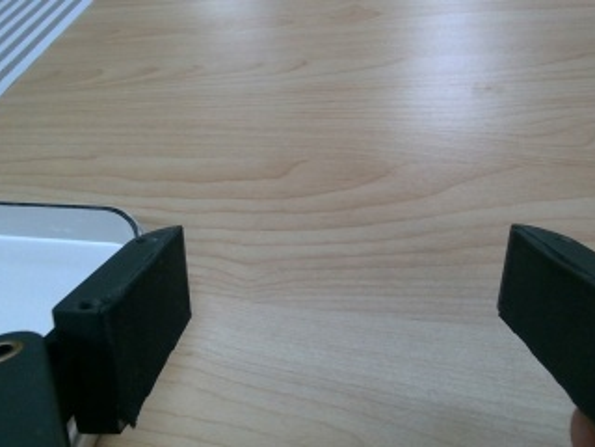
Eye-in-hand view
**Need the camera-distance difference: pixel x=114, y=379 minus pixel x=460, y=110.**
-15.4 cm

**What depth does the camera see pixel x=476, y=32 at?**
26.3 cm

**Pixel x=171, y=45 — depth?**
32.9 cm

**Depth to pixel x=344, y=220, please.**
19.2 cm

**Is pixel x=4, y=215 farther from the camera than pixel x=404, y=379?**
Yes

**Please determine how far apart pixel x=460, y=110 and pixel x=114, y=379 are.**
21.5 cm

